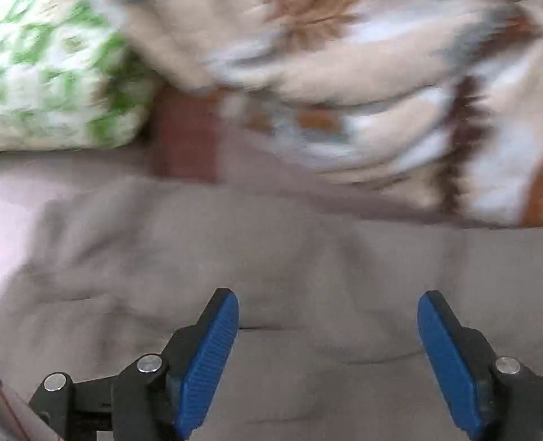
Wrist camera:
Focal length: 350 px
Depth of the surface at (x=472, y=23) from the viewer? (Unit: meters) 0.243
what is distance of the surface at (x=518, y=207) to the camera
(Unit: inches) 11.3
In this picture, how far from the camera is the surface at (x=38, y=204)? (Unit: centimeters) 32.9
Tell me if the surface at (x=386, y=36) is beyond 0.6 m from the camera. nope
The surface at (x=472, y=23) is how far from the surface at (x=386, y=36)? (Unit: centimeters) 8.7
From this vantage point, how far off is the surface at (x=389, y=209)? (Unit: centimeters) 33.8
